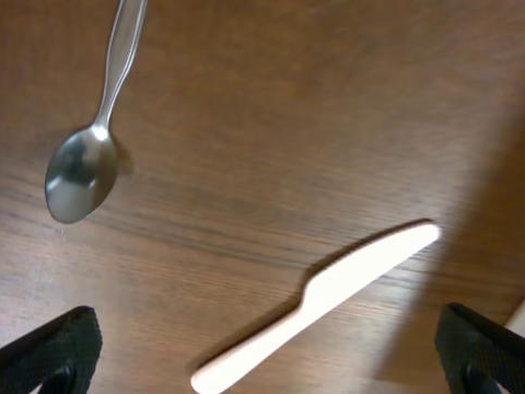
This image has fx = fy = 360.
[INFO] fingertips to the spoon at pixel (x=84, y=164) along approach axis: 7 cm.
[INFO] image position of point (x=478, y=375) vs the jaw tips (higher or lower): Lower.
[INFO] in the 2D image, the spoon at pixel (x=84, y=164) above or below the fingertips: Above.
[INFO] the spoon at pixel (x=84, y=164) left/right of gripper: Left.
